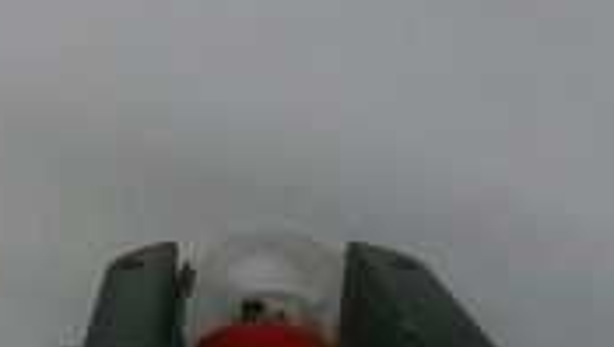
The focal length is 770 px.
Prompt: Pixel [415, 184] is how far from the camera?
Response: roughly 0.134 m

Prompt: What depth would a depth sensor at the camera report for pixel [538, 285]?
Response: roughly 0.127 m

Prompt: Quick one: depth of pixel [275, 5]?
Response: roughly 0.151 m

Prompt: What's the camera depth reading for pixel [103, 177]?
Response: roughly 0.127 m

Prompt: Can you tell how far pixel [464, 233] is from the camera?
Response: roughly 0.131 m

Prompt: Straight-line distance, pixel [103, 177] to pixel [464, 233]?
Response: roughly 0.061 m

